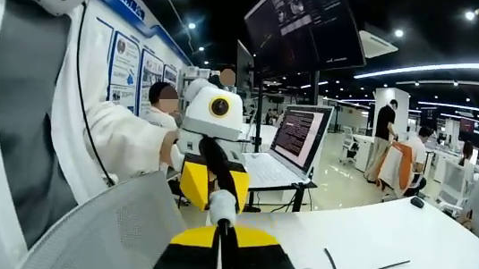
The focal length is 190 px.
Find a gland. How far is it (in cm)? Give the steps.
Position in the image: (221, 206)
Edges: (209, 206), (235, 206)
Span in pixels = 235 - 209 = 26 px
Physical span: about 1.9 cm
Depth = focal length * physical span / span in pixels = 190 * 1.9 / 26 = 13.9 cm
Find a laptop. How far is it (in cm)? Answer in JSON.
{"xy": [295, 138], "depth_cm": 66.3}
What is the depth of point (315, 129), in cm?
56.1
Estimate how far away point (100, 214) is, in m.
0.203
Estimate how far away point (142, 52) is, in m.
2.347
